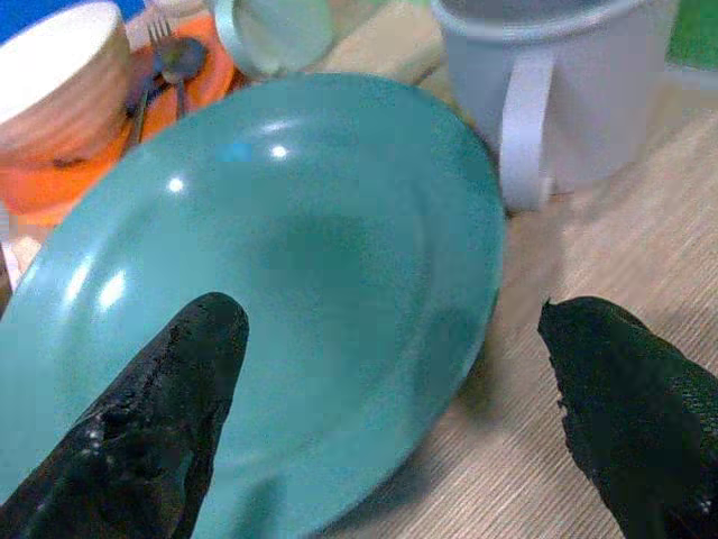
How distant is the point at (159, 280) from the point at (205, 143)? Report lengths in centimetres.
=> Roughly 7.6cm.
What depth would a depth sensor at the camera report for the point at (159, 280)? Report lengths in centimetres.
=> Roughly 21.8cm.
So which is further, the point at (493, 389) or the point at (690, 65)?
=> The point at (690, 65).
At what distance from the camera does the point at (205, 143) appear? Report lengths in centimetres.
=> Roughly 24.0cm.
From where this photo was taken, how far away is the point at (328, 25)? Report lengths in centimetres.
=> Roughly 29.6cm.
